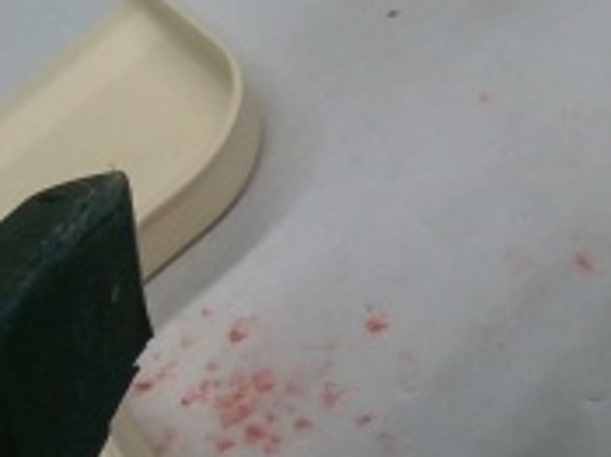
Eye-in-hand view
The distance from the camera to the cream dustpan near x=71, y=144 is 9.0 inches.
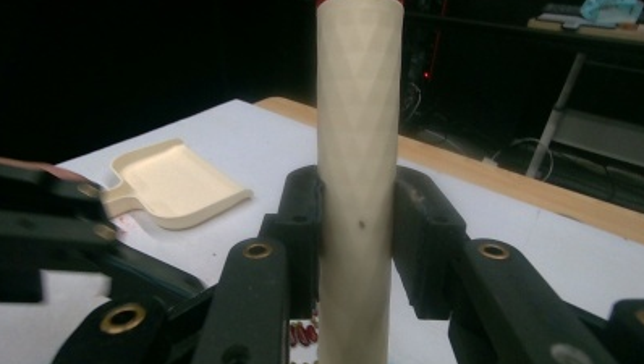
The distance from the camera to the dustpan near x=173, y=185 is 16.5 inches.
